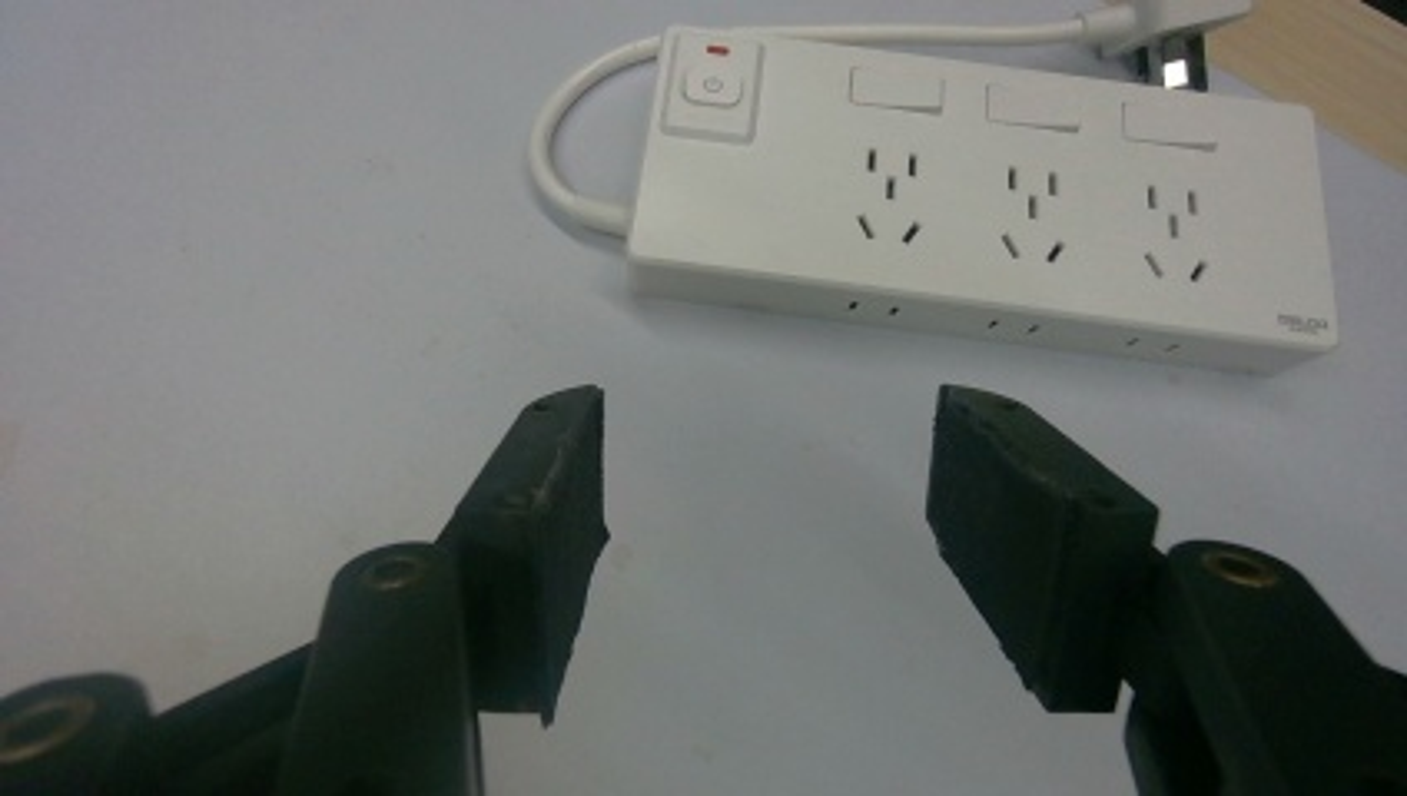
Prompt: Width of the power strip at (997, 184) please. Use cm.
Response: It measures about 8.8 cm.

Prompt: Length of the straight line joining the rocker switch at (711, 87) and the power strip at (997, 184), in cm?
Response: Just about 9.3 cm.

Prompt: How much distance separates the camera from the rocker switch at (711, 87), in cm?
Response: It's 22.4 cm away.

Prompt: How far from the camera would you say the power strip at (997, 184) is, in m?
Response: Roughly 0.221 m from the viewpoint.

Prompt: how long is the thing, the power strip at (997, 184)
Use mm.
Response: I'd guess 212 mm.

